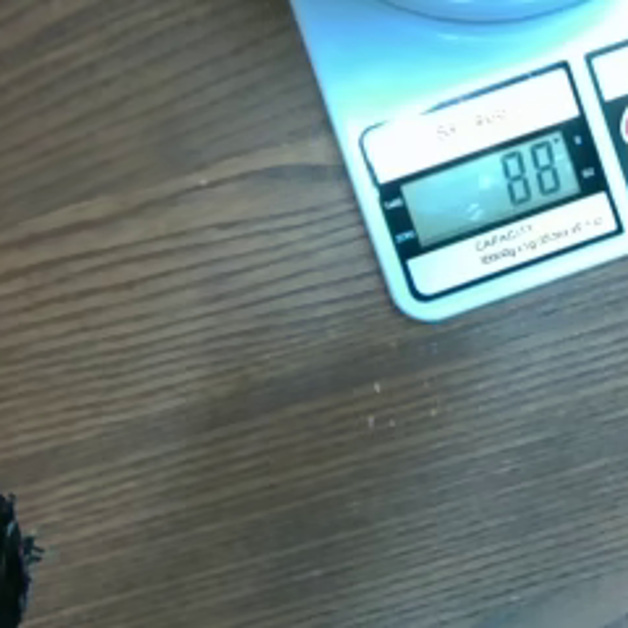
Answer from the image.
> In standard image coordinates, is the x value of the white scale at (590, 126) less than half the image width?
no
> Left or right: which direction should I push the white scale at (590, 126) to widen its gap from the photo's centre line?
right
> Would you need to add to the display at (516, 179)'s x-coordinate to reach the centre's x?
no
